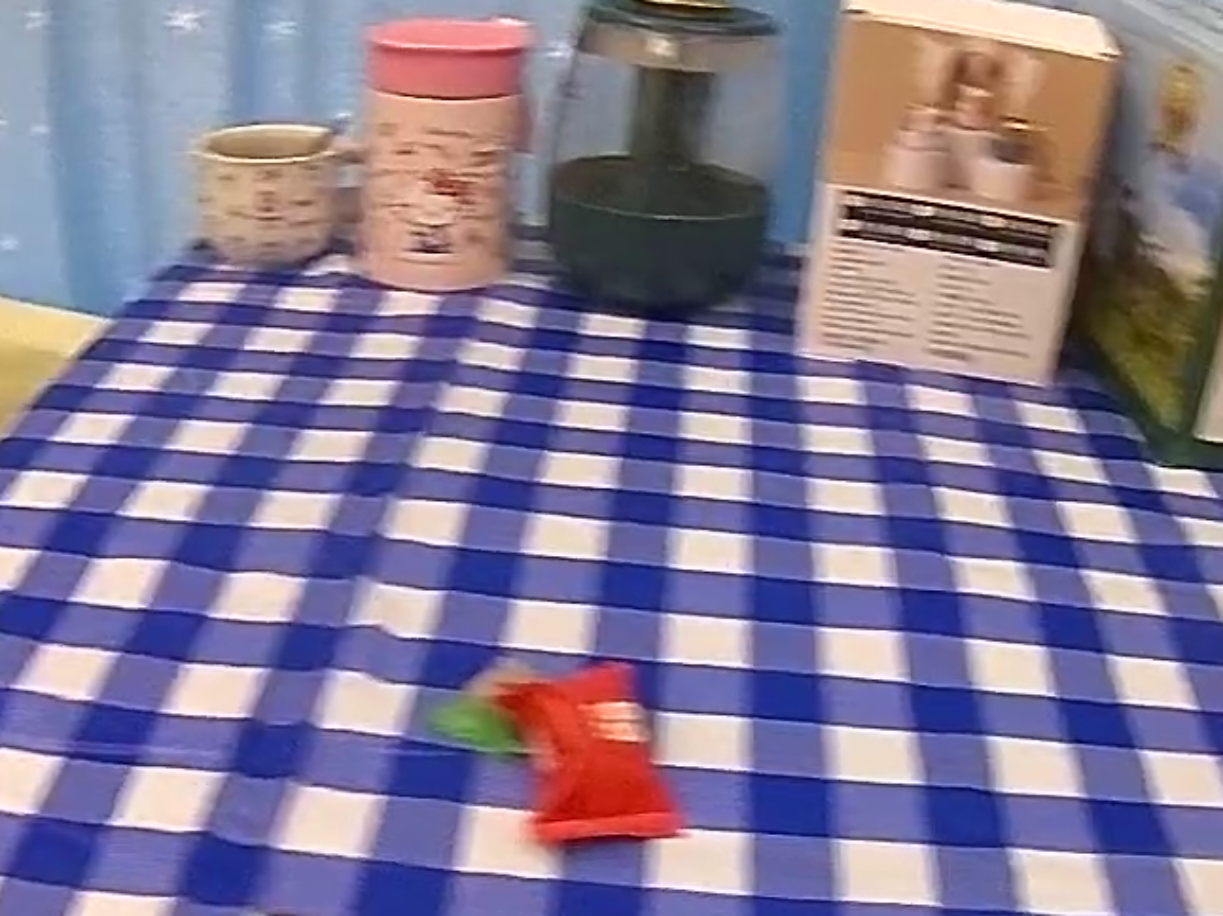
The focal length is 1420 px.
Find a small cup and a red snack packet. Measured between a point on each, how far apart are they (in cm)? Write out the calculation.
Small cup: at (265, 192), depth: about 69.1 cm
Red snack packet: at (591, 759), depth: about 40.9 cm
Offset in the image plane: about 36.3 cm
Depth offset = 69.1 - 40.9 = 28.2 cm
Total distance = sqrt(offset in the image plane^2 + depth offset^2) = sqrt(36.3^2 + 28.2^2) = 46.0 cm
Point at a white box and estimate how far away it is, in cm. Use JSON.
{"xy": [957, 182], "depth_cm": 66.0}
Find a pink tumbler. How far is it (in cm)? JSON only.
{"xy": [449, 154], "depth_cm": 68.5}
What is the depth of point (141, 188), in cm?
107.9
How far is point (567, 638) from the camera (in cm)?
48.8
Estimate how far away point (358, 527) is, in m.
0.521
